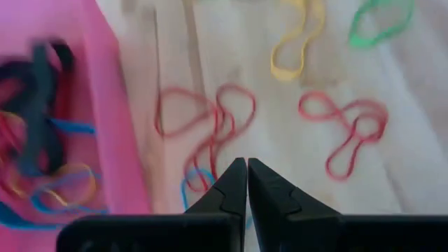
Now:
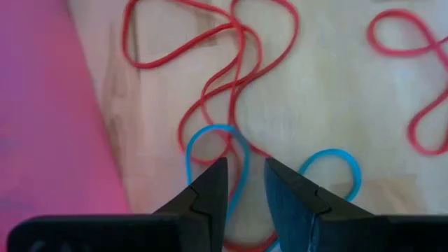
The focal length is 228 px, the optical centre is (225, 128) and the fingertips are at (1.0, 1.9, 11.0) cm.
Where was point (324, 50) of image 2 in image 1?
[272, 118]
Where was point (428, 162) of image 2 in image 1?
[340, 184]
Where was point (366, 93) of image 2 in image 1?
[298, 144]
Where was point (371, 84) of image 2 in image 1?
[301, 138]
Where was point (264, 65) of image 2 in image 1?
[236, 131]
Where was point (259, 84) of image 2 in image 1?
[232, 143]
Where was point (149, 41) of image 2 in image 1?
[169, 120]
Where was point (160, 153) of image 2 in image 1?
[174, 186]
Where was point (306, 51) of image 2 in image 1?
[261, 120]
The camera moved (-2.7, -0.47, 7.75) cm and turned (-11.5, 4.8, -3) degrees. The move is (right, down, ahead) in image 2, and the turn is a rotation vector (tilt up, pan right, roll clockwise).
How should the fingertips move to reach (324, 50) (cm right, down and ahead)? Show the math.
Match in image 1: (272, 118)
Lens distortion: small
Corrected for the turn = (272, 118) rotated by (11.5, -4.8, 3) degrees = (255, 74)
Shift in x = 255 - 324 = -69 px
Pixels from centre = 255 - 225 = 30 px
Depth = (focal length * move right - pixels from centre * move ahead) / shift = (228 * (-2.7) - 30 * 7.75) / (-69) = (-615.6 - 232.5) / (-69) = -848.1 / (-69) = 12.3 cm
Right of the camera = (x - centre x) * depth / focal length = (324 - 225) * 12.3 / 228 = 5.3 cm
Down from the camera = (y - centre y) * depth / focal length = (50 - 128) * 12.3 / 228 = -4.2 cm
From the fingertips = (right, down, depth) - fingertips = (5.3, -4.2, 12.3) - (1.0, 1.9, 11.0) = (4.3, -6.1, 1.3) cm
Between the fingers? no
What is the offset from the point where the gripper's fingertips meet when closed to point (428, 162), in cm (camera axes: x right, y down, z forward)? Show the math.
Match in image 1: (340, 184)
Lens distortion: small
Corrected for the turn = (340, 184) rotated by (11.5, -4.8, 3) degrees = (312, 141)
Shift in x = 312 - 428 = -116 px
Pixels from centre = 312 - 225 = 87 px
Depth = (focal length * move right - pixels from centre * move ahead) / shift = (228 * (-2.7) - 87 * 7.75) / (-116) = (-615.6 - 674.25) / (-116) = -1289.85 / (-116) = 11.1 cm
Right of the camera = (x - centre x) * depth / focal length = (428 - 225) * 11.1 / 228 = 9.9 cm
Down from the camera = (y - centre y) * depth / focal length = (162 - 128) * 11.1 / 228 = 1.7 cm
From the fingertips = (right, down, depth) - fingertips = (9.9, 1.7, 11.1) - (1.0, 1.9, 11.0) = (8.9, -0.2, 0.1) cm
Between the fingers? no
